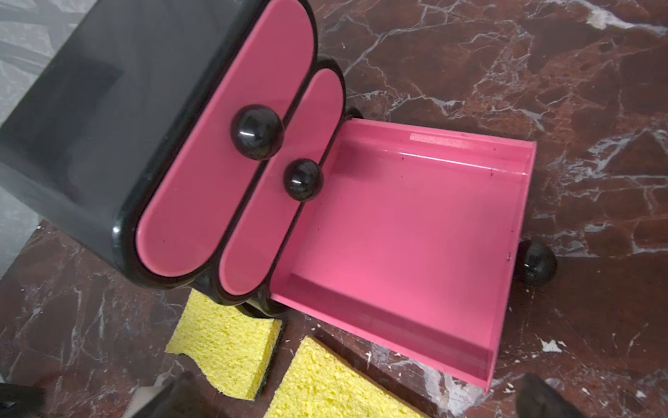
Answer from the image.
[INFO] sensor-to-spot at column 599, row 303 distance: 214 millimeters
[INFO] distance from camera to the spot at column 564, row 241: 237 millimeters
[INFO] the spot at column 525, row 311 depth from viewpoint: 231 millimeters
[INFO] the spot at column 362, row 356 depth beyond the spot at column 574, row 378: 63 millimeters
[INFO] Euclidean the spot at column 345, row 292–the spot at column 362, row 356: 51 millimeters
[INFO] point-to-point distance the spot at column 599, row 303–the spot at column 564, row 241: 47 millimeters
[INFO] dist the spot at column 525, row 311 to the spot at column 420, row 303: 79 millimeters
